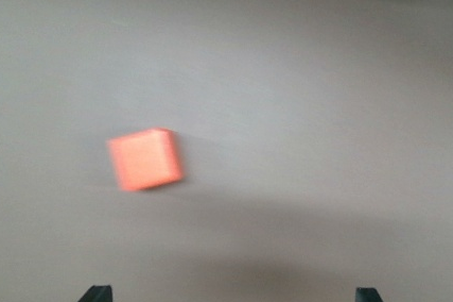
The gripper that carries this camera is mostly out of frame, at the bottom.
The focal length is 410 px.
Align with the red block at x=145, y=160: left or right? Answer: Left
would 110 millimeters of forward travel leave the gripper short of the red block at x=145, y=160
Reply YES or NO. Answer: YES
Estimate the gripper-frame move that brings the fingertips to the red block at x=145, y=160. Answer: Left: 97 millimeters, up: 25 millimeters and forward: 221 millimeters
